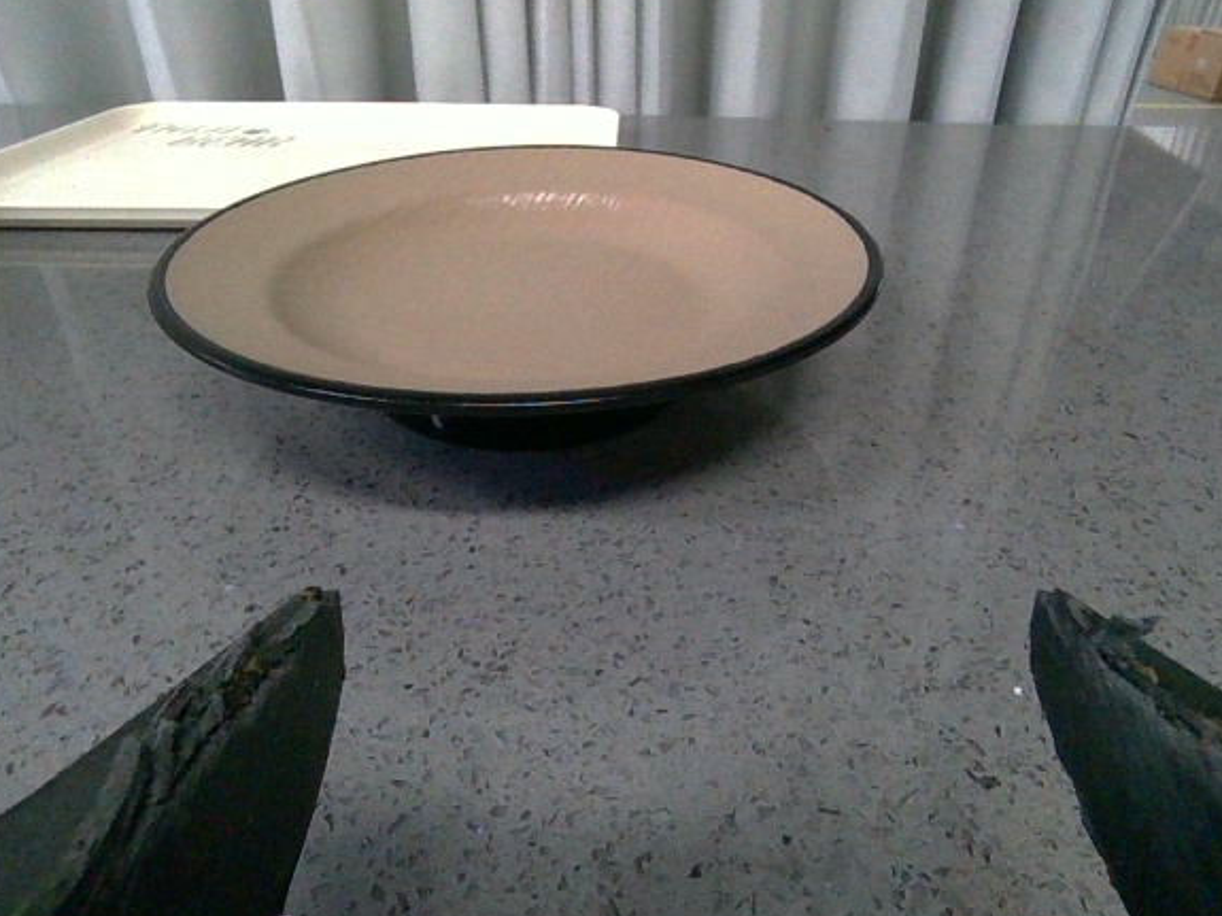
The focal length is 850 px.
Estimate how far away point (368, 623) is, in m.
0.190
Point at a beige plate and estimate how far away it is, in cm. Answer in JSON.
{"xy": [479, 281], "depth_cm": 32.2}
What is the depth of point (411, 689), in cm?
17.3
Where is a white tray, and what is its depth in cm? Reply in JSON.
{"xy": [154, 164], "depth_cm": 54.1}
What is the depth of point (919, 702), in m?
0.171
